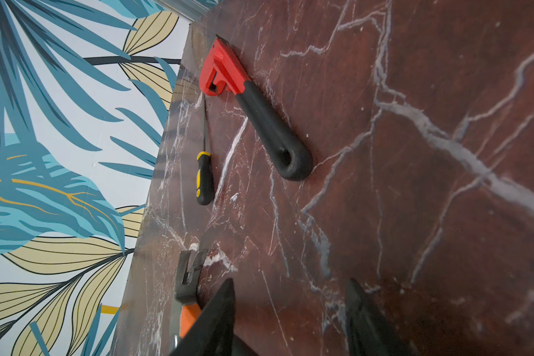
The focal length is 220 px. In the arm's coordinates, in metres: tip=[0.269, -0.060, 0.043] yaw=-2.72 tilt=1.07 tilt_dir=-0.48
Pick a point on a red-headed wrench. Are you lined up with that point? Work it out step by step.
Red-headed wrench: pixel (262, 123)
Where the gripper would land if it went straight down: (334, 280)
Gap right in the image ≈ -0.045 m
Gap up in the image ≈ 0.097 m
Image right, in the arm's axes = (cos(yaw), sin(yaw)) = (cos(-2.72), sin(-2.72)) = (-0.912, -0.409)
Image up, in the arm's axes = (-sin(yaw), cos(yaw)) = (0.409, -0.912)
Move = gap right × image right + gap up × image up = -0.045 × (-0.912, -0.409) + 0.097 × (0.409, -0.912) = (0.081, -0.070) m
Target = tip + move = (0.269, -0.060) + (0.081, -0.070) = (0.350, -0.130) m
Length of the move = √(0.081² + (-0.070)²) = 0.107 m
Lined up (within 0.02 m)? 0.107 ≥ 0.02, so no
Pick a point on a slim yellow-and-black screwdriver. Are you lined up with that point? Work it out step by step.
Slim yellow-and-black screwdriver: pixel (205, 179)
Where the gripper would land if it went straight down: (334, 280)
Gap right in the image ≈ -0.158 m
Gap up in the image ≈ 0.076 m
Image right, in the arm's axes = (cos(yaw), sin(yaw)) = (cos(-2.72), sin(-2.72)) = (-0.912, -0.409)
Image up, in the arm's axes = (-sin(yaw), cos(yaw)) = (0.409, -0.912)
Move = gap right × image right + gap up × image up = -0.158 × (-0.912, -0.409) + 0.076 × (0.409, -0.912) = (0.175, -0.005) m
Target = tip + move = (0.269, -0.060) + (0.175, -0.005) = (0.444, -0.065) m
Length of the move = √(0.175² + (-0.005)²) = 0.175 m
Lined up (within 0.02 m)? 0.175 ≥ 0.02, so no
